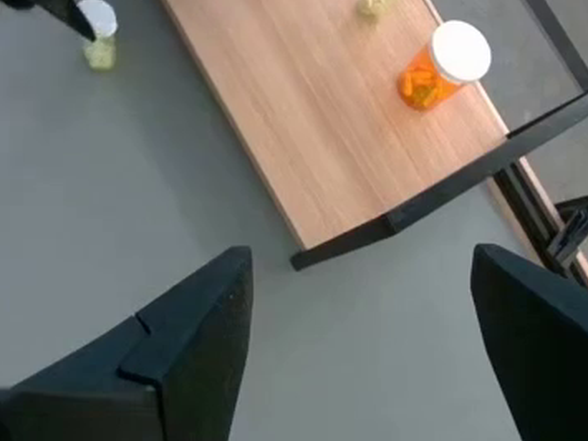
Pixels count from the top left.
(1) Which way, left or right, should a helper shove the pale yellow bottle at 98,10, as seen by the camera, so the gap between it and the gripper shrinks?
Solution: right
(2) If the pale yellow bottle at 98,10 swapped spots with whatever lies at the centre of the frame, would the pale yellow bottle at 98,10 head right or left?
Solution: right
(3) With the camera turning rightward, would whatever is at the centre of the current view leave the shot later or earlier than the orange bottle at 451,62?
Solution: earlier
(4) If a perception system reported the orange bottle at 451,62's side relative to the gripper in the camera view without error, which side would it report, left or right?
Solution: right
